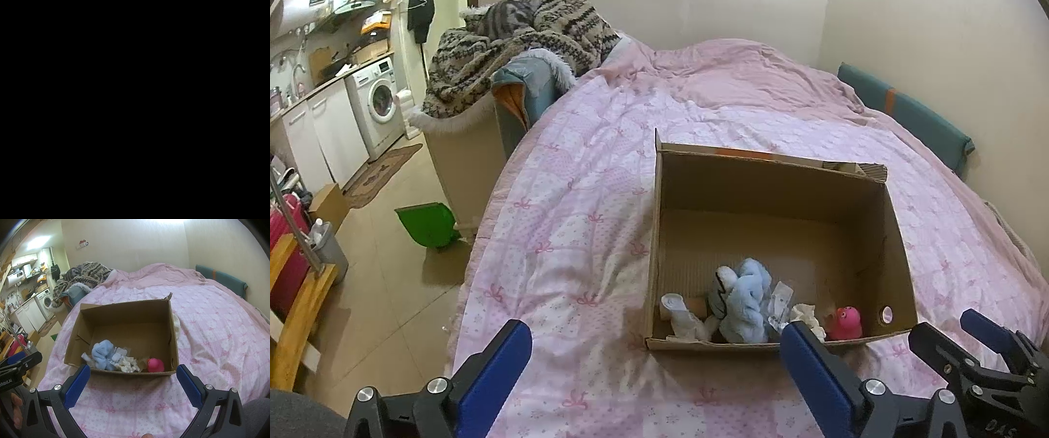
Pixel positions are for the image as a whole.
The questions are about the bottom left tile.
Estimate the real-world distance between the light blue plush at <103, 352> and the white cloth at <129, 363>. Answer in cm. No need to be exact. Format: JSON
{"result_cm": 8}
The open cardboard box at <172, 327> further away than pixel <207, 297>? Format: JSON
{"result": false}
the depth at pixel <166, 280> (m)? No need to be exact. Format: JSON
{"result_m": 1.04}
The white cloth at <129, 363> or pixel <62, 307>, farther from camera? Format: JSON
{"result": "pixel <62, 307>"}
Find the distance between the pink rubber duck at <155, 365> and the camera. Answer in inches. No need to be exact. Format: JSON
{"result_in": 10}
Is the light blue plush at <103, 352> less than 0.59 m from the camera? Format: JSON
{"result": true}
